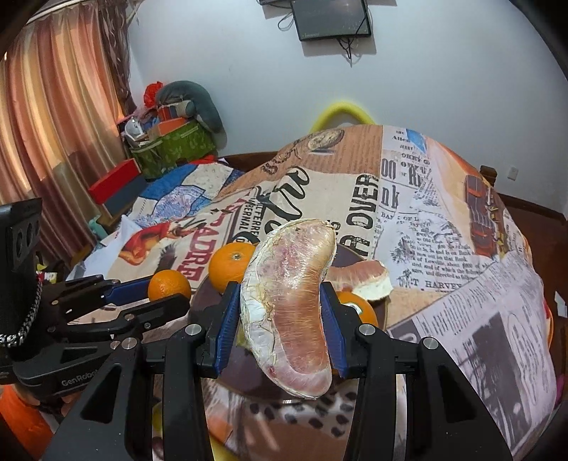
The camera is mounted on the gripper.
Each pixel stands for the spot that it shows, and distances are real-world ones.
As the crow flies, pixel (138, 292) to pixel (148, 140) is 1569 millimetres.
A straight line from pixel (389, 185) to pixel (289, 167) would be 236 millimetres long.
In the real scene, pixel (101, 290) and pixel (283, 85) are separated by 1401 millimetres, point to point.
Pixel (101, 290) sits 134 millimetres from the camera.
